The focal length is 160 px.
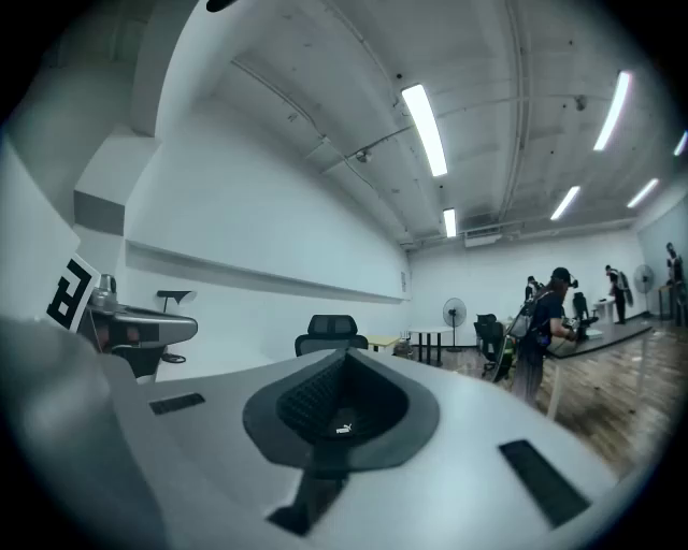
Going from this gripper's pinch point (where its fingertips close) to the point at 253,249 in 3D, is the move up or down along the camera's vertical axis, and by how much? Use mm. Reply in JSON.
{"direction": "up", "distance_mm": 238}

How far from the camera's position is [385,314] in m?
3.274

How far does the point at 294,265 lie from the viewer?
61.36 inches

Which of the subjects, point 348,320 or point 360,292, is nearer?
point 348,320

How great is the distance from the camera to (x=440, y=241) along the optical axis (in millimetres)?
4233

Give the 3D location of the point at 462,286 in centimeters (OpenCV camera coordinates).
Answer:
(311.7, 38.3, 374.6)

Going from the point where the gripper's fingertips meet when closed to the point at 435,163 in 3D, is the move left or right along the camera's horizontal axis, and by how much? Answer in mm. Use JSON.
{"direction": "right", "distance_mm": 1058}

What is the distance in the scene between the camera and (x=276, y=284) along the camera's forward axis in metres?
1.517

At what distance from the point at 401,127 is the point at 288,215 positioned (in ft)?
5.291

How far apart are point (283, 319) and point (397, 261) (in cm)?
318.1

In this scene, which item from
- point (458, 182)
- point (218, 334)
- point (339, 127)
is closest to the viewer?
point (218, 334)

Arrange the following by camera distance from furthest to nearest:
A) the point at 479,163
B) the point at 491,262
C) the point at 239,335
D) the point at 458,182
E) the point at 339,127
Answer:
the point at 491,262 > the point at 458,182 > the point at 479,163 > the point at 339,127 > the point at 239,335

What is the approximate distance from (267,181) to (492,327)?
10.858 feet

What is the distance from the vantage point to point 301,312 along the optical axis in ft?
5.560

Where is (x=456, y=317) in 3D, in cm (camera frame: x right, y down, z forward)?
(286.1, 117.6, 362.3)

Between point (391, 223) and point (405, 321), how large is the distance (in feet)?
8.680

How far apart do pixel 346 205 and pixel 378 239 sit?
1.102 m

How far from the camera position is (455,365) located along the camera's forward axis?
247.1cm

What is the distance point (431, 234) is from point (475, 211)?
51.31 inches

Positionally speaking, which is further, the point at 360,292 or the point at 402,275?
the point at 402,275

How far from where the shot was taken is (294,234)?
1.606m

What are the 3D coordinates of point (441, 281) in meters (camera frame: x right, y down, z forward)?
(2.661, 0.281, 4.109)

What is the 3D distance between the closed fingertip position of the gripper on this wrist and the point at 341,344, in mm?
1127

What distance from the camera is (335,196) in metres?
2.274

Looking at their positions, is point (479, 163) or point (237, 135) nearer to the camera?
point (237, 135)

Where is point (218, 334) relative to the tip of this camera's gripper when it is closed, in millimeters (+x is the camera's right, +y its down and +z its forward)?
(-970, 433, 915)

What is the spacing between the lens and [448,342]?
3.650m
